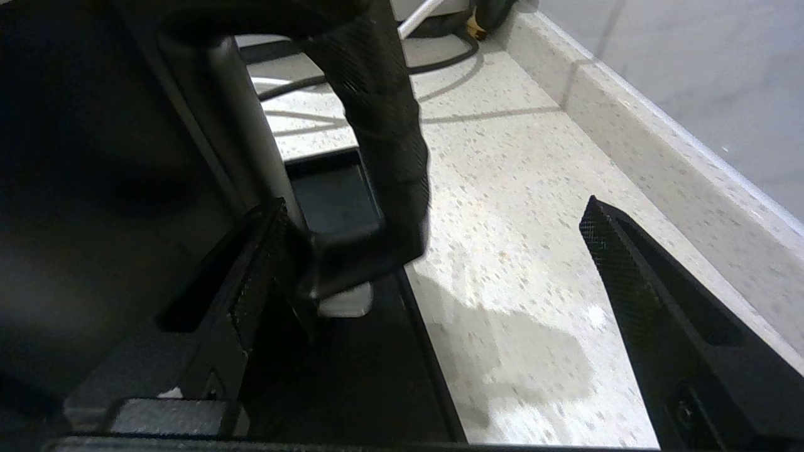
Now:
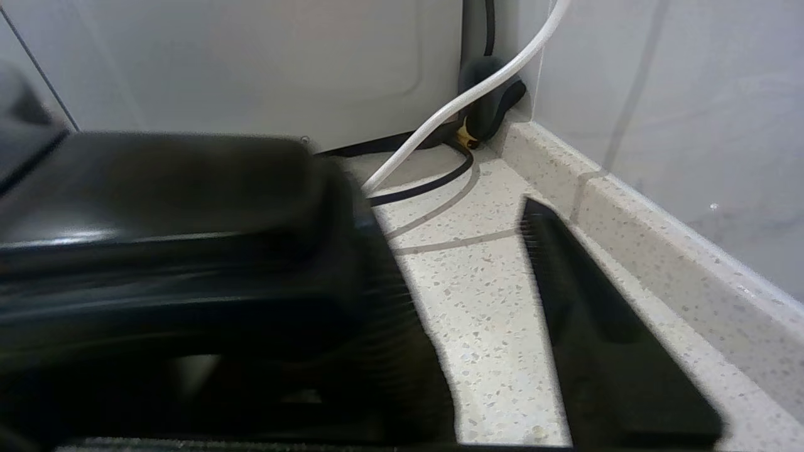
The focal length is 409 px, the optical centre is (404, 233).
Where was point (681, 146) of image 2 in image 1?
[662, 30]
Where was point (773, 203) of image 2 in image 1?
[726, 78]
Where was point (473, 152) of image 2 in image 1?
[480, 43]
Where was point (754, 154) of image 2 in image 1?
[719, 33]
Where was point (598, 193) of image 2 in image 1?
[586, 78]
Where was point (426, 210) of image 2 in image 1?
[429, 90]
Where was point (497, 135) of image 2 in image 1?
[504, 26]
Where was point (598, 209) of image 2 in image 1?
[584, 94]
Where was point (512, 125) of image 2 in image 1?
[519, 16]
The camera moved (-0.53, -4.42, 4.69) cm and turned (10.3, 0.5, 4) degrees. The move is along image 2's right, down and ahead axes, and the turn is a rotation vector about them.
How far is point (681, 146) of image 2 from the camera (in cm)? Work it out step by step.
Match in image 1: (662, 30)
Lens distortion: small
Without the rotation = (662, 30) rotated by (-10.3, -0.5, -4) degrees = (628, 100)
Parallax in x = 628 - 681 = -53 px
Pixels from centre = 628 - 404 = 224 px
Depth = (focal length * move right - pixels from centre * move ahead) / parallax = (409 * (-0.53) - 224 * 4.69) / (-53) = (-216.77 - 1050.56) / (-53) = -1267.33 / (-53) = 23.9 cm
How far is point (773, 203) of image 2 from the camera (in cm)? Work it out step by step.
Match in image 1: (726, 78)
Lens distortion: small
Without the rotation = (726, 78) rotated by (-10.3, -0.5, -4) degrees = (695, 138)
Parallax in x = 695 - 773 = -78 px
Pixels from centre = 695 - 404 = 291 px
Depth = (focal length * move right - pixels from centre * move ahead) / parallax = (409 * (-0.53) - 291 * 4.69) / (-78) = (-216.77 - 1364.79) / (-78) = -1581.56 / (-78) = 20.3 cm
